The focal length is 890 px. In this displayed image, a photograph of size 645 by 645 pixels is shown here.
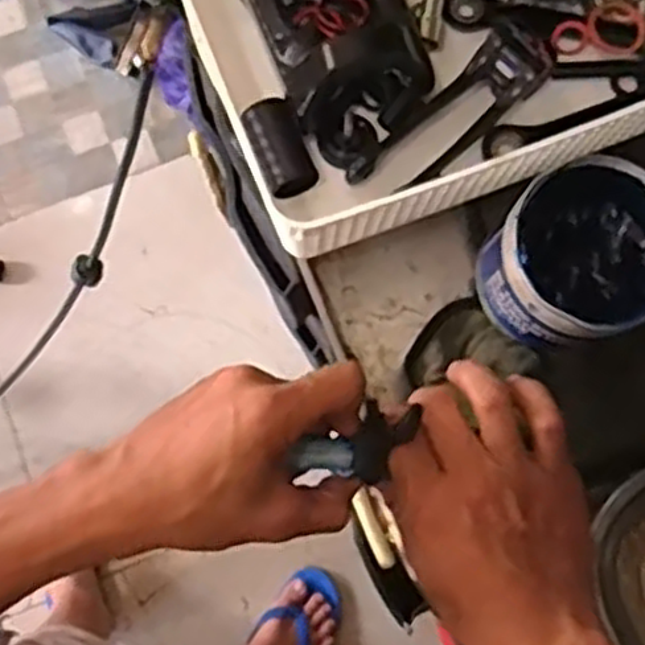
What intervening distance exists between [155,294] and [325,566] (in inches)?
20.30

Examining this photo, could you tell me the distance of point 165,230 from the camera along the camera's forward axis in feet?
4.81

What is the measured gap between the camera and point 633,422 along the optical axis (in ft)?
1.84

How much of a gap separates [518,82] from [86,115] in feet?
3.69

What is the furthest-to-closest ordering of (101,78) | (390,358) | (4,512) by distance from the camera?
(101,78) > (390,358) > (4,512)

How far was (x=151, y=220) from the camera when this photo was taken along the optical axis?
57.29 inches

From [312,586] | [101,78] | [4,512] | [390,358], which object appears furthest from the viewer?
[101,78]

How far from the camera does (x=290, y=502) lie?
0.42 m

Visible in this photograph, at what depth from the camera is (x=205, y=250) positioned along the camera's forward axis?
4.870ft

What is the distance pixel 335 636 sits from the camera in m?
1.35

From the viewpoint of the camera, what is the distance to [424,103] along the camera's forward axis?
1.843 ft

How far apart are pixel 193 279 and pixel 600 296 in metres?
1.02

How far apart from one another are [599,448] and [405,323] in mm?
146

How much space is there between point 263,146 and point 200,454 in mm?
218

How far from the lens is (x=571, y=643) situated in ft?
1.32

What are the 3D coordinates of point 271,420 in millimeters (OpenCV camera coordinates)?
(-23, 45, 408)

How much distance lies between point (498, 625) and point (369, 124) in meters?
0.32

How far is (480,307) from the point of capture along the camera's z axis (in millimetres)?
576

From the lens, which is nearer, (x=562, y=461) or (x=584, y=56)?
(x=562, y=461)

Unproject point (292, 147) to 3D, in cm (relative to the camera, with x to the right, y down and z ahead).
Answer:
(-1.8, -10.8, 54.5)

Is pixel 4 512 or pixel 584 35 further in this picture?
pixel 584 35

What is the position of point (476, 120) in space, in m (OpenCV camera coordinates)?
(0.099, -0.130, 0.566)

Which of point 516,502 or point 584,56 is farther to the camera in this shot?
point 584,56
